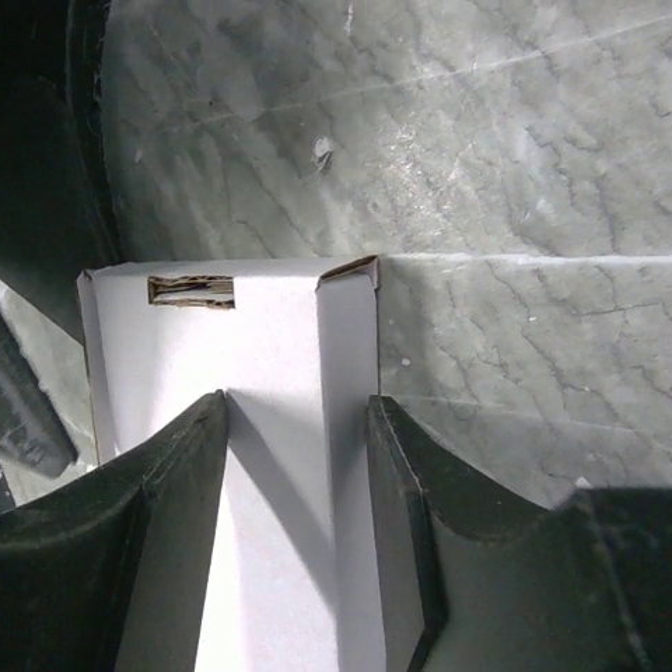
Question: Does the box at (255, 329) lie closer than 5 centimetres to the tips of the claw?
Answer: yep

